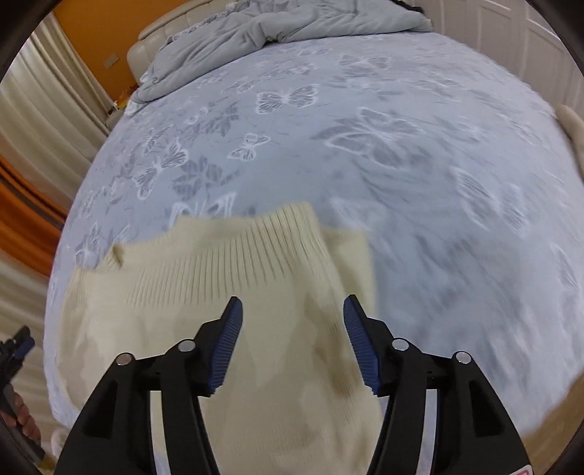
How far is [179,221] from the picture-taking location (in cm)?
27.3

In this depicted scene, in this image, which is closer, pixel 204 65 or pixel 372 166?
pixel 372 166

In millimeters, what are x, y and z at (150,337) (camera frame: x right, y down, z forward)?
(-156, 100, 197)

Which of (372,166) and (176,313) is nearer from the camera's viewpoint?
(176,313)

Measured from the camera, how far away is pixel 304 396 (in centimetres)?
14.2

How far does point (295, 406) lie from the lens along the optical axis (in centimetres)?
14.0

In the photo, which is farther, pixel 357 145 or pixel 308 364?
pixel 357 145

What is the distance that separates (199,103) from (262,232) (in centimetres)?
51.4

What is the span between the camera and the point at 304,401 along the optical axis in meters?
0.14

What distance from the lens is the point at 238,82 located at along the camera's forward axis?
0.49m

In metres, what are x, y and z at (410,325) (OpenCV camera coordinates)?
(0.099, 0.067, 0.164)

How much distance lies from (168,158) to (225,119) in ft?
0.46

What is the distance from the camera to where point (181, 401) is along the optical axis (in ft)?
0.16

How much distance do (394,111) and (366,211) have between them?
8.02 inches

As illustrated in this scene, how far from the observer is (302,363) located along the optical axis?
15.6 centimetres

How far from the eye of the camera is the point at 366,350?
8.2 centimetres

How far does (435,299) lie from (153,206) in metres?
0.41
